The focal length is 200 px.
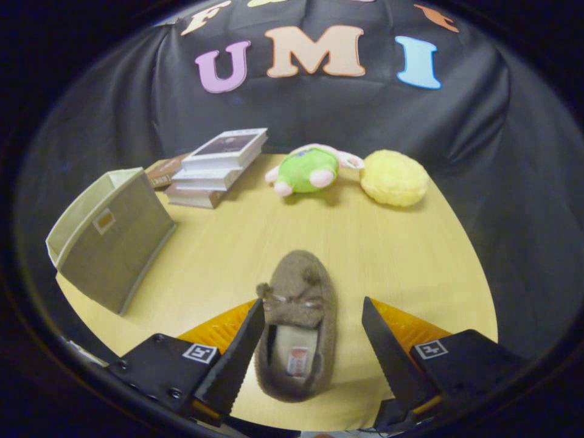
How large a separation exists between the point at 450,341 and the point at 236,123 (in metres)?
0.979

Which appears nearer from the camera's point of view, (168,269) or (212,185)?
(168,269)

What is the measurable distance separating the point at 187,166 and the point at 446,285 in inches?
25.31

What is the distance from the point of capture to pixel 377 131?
2.125 feet

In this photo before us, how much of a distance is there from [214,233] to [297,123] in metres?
0.604

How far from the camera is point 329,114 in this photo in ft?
2.175

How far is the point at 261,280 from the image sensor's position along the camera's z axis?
30.6 centimetres

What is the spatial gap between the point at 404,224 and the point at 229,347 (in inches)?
15.89

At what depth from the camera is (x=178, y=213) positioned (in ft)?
1.488

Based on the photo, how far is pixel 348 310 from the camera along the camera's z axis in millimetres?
250

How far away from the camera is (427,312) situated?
221mm

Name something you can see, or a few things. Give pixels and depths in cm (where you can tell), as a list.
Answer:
- grey fabric storage box [113, 243]
- wooden table [408, 255]: 31.1 cm
- brown fuzzy slipper [298, 316]: 19.6 cm
- yellow plush ball [395, 178]: 37.5 cm

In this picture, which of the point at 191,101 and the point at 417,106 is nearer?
the point at 417,106

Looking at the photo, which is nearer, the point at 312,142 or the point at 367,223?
the point at 367,223

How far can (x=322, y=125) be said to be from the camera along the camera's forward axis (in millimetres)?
702

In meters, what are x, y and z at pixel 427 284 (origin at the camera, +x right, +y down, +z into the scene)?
(0.223, 0.125, 0.260)

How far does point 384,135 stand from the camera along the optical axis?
65.0 centimetres

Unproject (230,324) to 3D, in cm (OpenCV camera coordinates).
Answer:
(-4.0, 7.4, 10.4)
